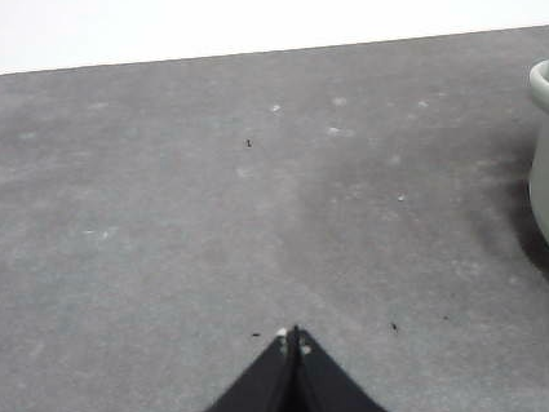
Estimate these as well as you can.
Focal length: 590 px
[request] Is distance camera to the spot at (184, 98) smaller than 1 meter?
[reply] yep
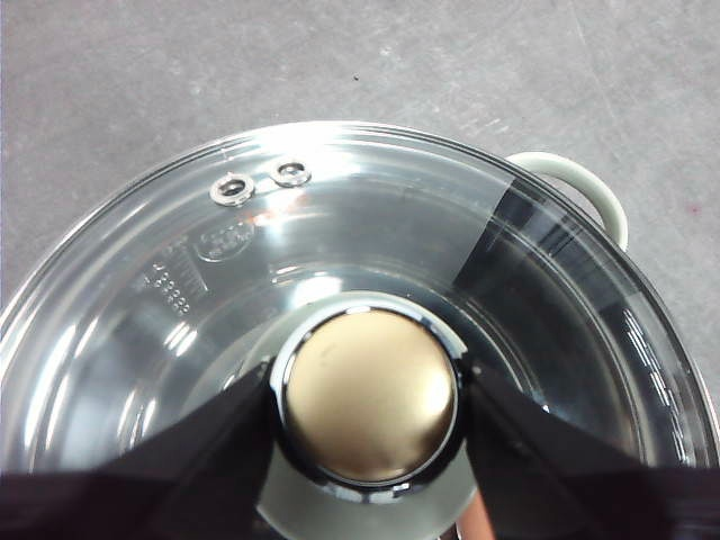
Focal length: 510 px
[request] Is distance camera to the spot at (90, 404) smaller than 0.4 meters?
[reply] yep
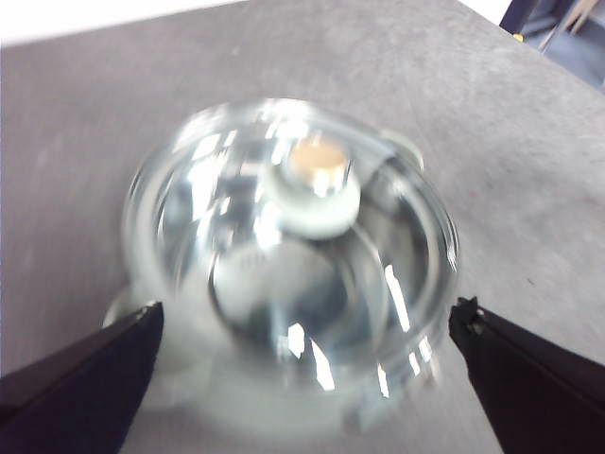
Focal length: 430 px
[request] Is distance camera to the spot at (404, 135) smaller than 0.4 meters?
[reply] nope
